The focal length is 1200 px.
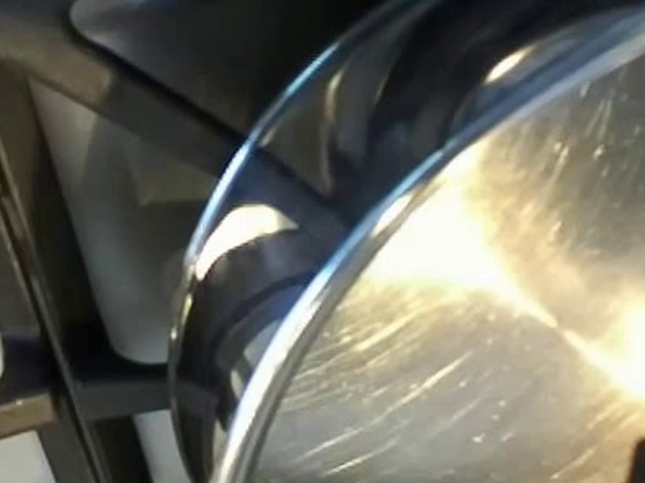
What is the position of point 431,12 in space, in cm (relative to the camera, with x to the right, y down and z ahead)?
(2.4, -5.3, 29.8)

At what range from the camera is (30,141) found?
0.958ft

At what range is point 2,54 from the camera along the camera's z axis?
262mm

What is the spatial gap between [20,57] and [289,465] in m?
0.129

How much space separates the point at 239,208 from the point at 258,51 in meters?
0.044

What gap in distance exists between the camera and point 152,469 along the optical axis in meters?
0.337

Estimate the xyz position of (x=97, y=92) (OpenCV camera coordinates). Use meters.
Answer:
(-0.051, -0.034, 0.269)

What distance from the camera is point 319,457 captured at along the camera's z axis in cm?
32.0

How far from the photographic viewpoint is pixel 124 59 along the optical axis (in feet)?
0.893

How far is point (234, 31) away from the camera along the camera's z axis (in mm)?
287

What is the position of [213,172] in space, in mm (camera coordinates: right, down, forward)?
(-26, -16, 282)

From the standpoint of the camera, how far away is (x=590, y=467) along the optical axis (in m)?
0.342

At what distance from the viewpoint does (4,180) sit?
0.295 meters

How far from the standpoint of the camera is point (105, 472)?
0.331m
